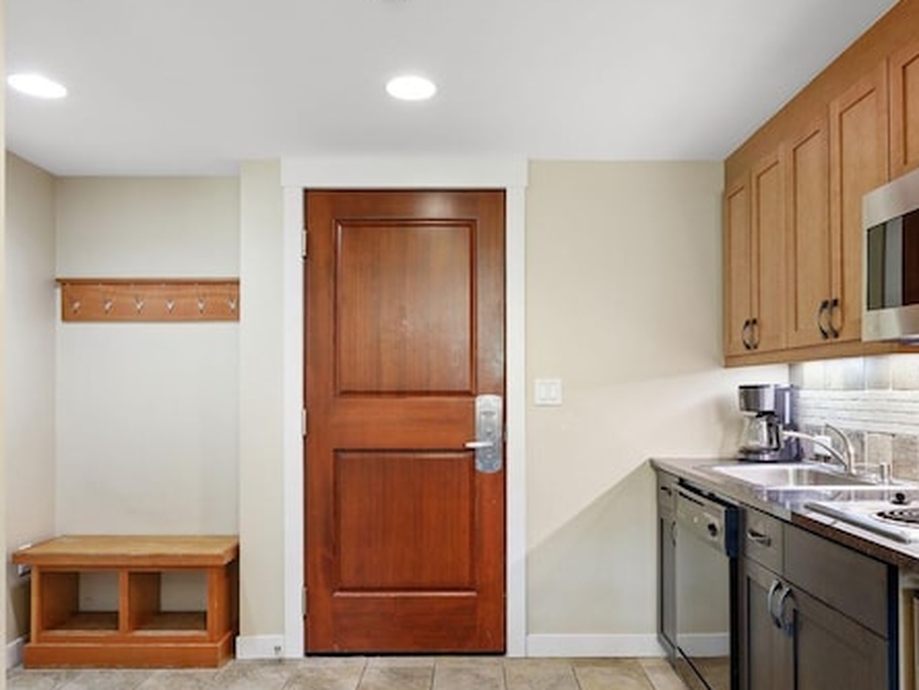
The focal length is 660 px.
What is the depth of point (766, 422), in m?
2.924
